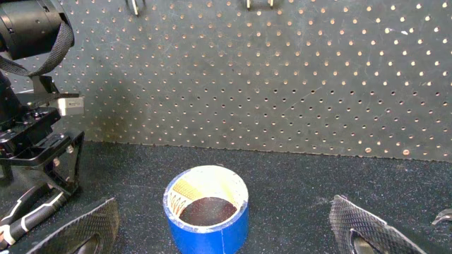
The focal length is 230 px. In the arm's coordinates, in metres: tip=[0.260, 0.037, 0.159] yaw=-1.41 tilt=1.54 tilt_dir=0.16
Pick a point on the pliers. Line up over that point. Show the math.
Pliers: pixel (19, 221)
Going straight down, the gripper lands: below the picture
Offset right in the picture: about -0.252 m
Offset up in the picture: about 0.104 m
Picture right, in the arm's axes = (cos(yaw), sin(yaw)) = (cos(-1.41), sin(-1.41)) = (0.160, -0.987)
Picture up, in the arm's axes = (-sin(yaw), cos(yaw)) = (0.987, 0.160)
Move = offset right * picture right + offset up * picture up = -0.252 * (0.160, -0.987) + 0.104 * (0.987, 0.160) = (0.062, 0.265) m
Goal = tip + move = (0.260, 0.037) + (0.062, 0.265) = (0.322, 0.302) m
Length of the move = sqrt(0.062^2 + 0.265^2) = 0.272 m
Lined up to begin with (within 0.02 m)? 0.272 >= 0.02, so no
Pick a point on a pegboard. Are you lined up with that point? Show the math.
Pegboard: pixel (313, 76)
Going straight down, the gripper lands: below the picture
Offset right in the picture: about 0.113 m
Offset up in the picture: about 0.237 m
Picture right, in the arm's axes = (cos(yaw), sin(yaw)) = (cos(-1.41), sin(-1.41)) = (0.160, -0.987)
Picture up, in the arm's axes = (-sin(yaw), cos(yaw)) = (0.987, 0.160)
Move = offset right * picture right + offset up * picture up = 0.113 * (0.160, -0.987) + 0.237 * (0.987, 0.160) = (0.252, -0.074) m
Goal = tip + move = (0.260, 0.037) + (0.252, -0.074) = (0.512, -0.037) m
Length of the move = sqrt(0.252^2 + (-0.074)^2) = 0.263 m
Lined up (within 0.02 m)? 0.263 >= 0.02, so no
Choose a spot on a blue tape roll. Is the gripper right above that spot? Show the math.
Blue tape roll: pixel (220, 238)
Going straight down, the gripper lands: below the picture
Offset right in the picture: about -0.011 m
Offset up in the picture: about 0.064 m
Picture right, in the arm's axes = (cos(yaw), sin(yaw)) = (cos(-1.41), sin(-1.41)) = (0.160, -0.987)
Picture up, in the arm's axes = (-sin(yaw), cos(yaw)) = (0.987, 0.160)
Move = offset right * picture right + offset up * picture up = -0.011 * (0.160, -0.987) + 0.064 * (0.987, 0.160) = (0.061, 0.021) m
Goal = tip + move = (0.260, 0.037) + (0.061, 0.021) = (0.321, 0.058) m
Length of the move = sqrt(0.061^2 + 0.021^2) = 0.065 m
Lined up (within 0.02 m)? 0.065 >= 0.02, so no
